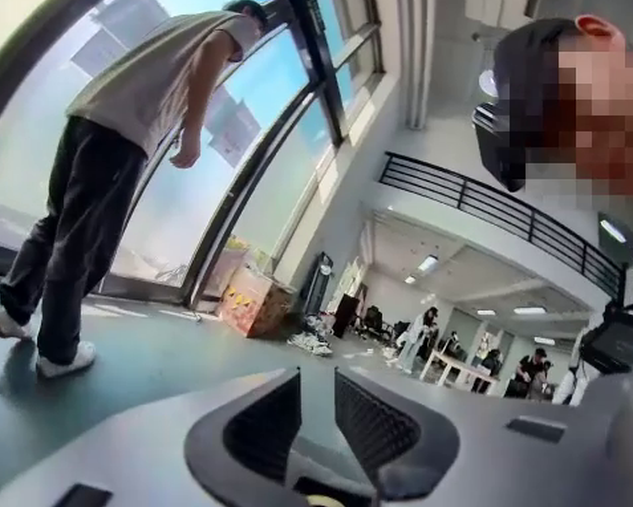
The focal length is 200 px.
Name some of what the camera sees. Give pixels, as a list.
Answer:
- person (108,137)

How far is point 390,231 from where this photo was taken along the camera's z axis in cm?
454.1

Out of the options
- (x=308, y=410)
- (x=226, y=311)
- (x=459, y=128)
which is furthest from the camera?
(x=459, y=128)

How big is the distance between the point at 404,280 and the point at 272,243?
4500 millimetres

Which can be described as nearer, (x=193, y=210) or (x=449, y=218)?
(x=193, y=210)

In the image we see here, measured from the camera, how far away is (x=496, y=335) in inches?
162.11

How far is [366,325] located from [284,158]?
4923mm

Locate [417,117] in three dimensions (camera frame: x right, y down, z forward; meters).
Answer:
(2.126, -2.958, 3.640)

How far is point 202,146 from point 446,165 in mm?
4080

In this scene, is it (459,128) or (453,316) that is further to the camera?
(453,316)

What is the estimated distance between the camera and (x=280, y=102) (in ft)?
4.983

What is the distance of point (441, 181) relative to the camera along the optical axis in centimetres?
335.8

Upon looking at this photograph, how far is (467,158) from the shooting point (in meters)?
3.277

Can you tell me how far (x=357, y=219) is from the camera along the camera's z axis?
3752mm

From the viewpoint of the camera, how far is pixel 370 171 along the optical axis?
3.358 meters

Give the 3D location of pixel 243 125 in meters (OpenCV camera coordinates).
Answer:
(-0.532, -0.957, 1.321)

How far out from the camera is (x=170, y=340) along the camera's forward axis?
34.53 inches

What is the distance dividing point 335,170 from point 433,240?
268.9 centimetres
